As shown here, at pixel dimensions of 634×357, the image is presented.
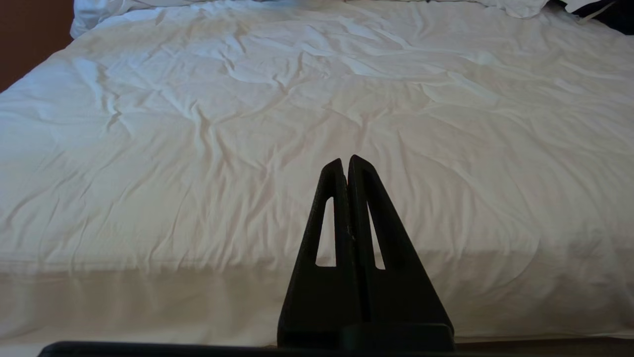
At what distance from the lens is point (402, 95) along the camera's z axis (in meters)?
0.67

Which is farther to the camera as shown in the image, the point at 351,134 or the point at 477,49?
the point at 477,49

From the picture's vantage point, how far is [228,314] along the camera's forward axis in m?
0.49

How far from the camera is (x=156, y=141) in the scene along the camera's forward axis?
0.57 m

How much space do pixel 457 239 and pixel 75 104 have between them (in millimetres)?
780

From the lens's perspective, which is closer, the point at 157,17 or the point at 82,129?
the point at 82,129

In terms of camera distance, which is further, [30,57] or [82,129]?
[30,57]

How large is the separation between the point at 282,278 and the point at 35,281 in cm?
35.4

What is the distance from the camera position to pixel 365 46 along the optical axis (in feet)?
2.85

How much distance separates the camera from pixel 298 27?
98.5cm

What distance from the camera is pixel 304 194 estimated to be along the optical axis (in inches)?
18.69

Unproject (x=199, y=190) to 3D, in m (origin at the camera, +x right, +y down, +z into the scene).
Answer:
(-0.176, 0.011, 0.488)

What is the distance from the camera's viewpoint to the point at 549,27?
92.1 cm

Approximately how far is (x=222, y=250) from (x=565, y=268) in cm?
47.3

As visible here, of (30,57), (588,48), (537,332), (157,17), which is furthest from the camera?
(30,57)

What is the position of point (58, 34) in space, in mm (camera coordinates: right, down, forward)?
(-1437, -833, 1784)

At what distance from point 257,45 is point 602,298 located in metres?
0.91

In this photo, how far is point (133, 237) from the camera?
449mm

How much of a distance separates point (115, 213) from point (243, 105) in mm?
313

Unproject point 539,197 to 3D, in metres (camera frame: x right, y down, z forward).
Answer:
(0.325, 0.021, 0.457)

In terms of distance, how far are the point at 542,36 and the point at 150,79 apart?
1.04m

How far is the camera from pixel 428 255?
432 millimetres

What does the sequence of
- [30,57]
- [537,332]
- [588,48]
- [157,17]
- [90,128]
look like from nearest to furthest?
[537,332], [90,128], [588,48], [157,17], [30,57]
